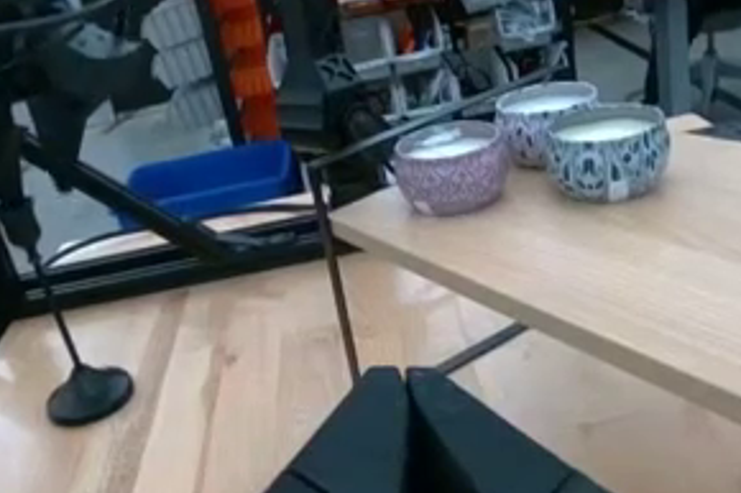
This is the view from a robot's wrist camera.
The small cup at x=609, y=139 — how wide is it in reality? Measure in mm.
58 mm
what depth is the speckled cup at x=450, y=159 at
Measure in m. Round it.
0.44 m
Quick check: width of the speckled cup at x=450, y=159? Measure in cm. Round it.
6 cm
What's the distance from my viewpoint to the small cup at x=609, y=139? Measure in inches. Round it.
16 in
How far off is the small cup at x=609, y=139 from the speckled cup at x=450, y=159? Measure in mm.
80 mm
